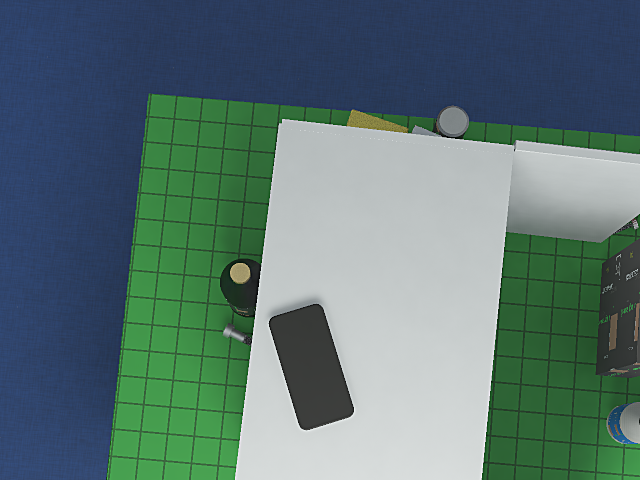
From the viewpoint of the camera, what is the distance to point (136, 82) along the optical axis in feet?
10.337

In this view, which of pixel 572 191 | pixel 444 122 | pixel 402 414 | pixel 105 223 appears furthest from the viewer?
pixel 105 223

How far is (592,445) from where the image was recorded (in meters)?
2.357

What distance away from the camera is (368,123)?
240.7 centimetres

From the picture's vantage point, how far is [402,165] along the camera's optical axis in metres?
1.801

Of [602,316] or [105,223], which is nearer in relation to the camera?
[602,316]

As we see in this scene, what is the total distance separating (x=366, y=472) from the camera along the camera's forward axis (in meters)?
1.742

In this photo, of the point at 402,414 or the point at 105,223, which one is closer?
the point at 402,414

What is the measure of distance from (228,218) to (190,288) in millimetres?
137

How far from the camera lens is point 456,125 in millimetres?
2303

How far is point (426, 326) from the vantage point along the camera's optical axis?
177.0 centimetres

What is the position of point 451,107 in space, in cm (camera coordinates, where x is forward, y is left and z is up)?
(230.7, -21.6, 21.8)

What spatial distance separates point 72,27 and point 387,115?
1028mm

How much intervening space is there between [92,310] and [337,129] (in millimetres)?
1399

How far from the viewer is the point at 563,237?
2.398 metres

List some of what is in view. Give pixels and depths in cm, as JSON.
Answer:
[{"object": "bottle", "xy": [241, 286], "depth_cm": 213.9}, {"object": "bolt", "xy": [236, 334], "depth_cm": 236.3}]

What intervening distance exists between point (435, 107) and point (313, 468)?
154.1 cm

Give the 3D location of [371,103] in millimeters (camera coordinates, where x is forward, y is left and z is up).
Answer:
(3145, -115, 306)
